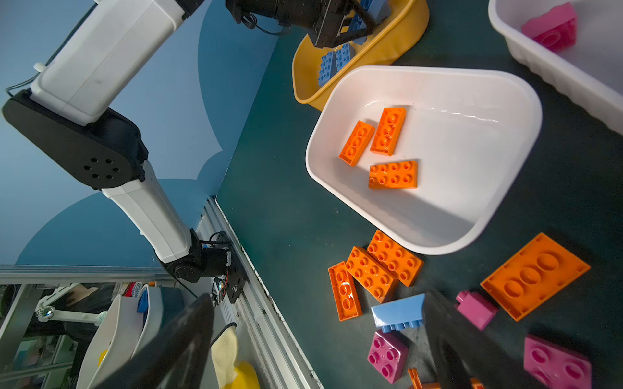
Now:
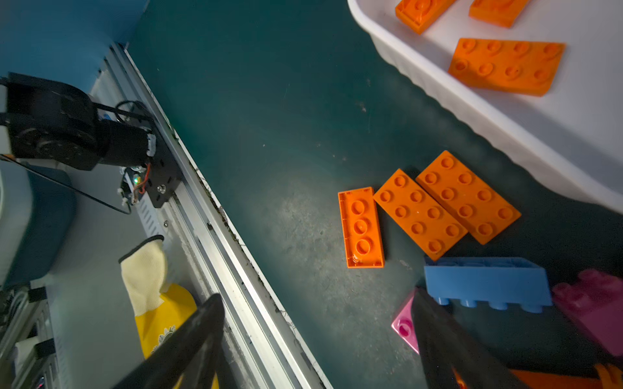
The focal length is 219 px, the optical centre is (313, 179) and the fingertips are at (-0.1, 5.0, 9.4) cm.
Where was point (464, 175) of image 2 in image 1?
[387, 243]
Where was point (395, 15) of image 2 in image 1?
[340, 158]
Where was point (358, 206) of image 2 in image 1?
[341, 275]
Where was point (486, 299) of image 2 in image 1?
[406, 320]
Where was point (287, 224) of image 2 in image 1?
[307, 299]
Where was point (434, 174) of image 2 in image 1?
[373, 245]
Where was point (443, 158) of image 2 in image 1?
[375, 235]
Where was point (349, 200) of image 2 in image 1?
[335, 272]
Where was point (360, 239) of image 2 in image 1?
[344, 298]
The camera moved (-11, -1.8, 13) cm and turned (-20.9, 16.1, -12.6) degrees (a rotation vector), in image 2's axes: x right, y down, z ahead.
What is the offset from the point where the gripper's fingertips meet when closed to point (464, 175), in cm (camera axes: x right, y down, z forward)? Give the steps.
In image 1: (387, 243)
Lens distortion: small
With the camera's turn undone = (387, 243) rotated by (20.9, -16.1, 12.6) degrees = (315, 167)
Parallax in x = 315 - 464 = -149 px
Pixels from centre = 315 - 313 = 2 px
Depth = (focal length * move right - pixels from centre * move ahead) / parallax = (219 * (-11) - 2 * 13) / (-149) = (-2409 - 26) / (-149) = -2435 / (-149) = 16.3 cm
Right of the camera = (x - centre x) * depth / focal length = (464 - 313) * 16.3 / 219 = 11.2 cm
Down from the camera = (y - centre y) * depth / focal length = (175 - 179) * 16.3 / 219 = -0.3 cm
From the fingertips = (right, down, depth) - fingertips = (11.2, -0.3, 16.3) - (-0.1, 5.0, 9.4) = (11.3, -5.3, 6.9) cm
Between the fingers? no
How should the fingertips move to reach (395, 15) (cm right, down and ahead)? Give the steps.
In image 1: (340, 158)
Lens distortion: small
With the camera's turn undone = (340, 158) rotated by (20.9, -16.1, 12.6) degrees = (291, 71)
Parallax in x = 291 - 395 = -104 px
Pixels from centre = 291 - 313 = -22 px
Depth = (focal length * move right - pixels from centre * move ahead) / parallax = (219 * (-11) - (-22) * 13) / (-104) = (-2409 - (-286)) / (-104) = -2123 / (-104) = 20.4 cm
Right of the camera: about 7.6 cm
Down from the camera: about -14.4 cm
From the fingertips = (right, down, depth) - fingertips = (7.6, -14.4, 20.4) - (-0.1, 5.0, 9.4) = (7.7, -19.4, 11.0) cm
Between the fingers? no
